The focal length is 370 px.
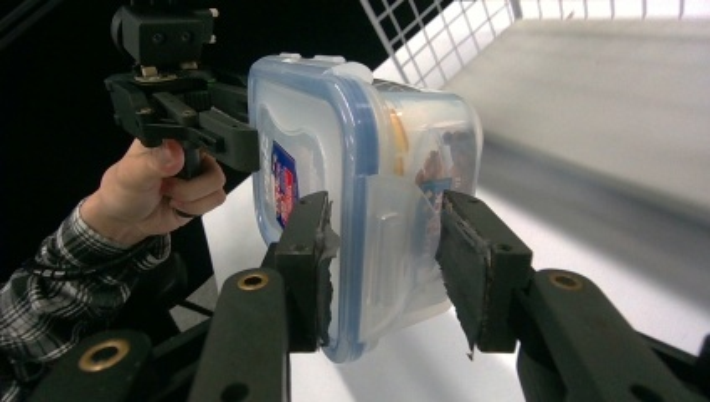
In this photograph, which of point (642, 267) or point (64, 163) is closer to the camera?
point (642, 267)

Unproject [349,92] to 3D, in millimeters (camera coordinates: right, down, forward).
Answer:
(-1, -28, 93)

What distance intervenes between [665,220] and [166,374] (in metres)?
0.257

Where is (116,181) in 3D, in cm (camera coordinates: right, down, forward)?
(-16.9, -1.3, 25.7)

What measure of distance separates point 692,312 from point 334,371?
0.207m

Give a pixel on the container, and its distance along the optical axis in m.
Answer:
[369,158], 0.091 m

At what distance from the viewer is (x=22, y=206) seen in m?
0.961

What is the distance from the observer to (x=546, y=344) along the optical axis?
0.214 ft

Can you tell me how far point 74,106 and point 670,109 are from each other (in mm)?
1116

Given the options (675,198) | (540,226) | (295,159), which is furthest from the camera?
(540,226)

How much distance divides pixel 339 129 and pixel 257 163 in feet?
0.346

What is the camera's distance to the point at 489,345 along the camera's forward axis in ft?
0.259

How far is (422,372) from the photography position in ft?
0.741

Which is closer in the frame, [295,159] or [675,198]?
[295,159]

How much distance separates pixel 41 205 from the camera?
0.978 meters

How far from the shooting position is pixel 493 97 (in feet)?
1.092

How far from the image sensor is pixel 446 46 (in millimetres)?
465

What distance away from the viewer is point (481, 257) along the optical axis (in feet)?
0.253
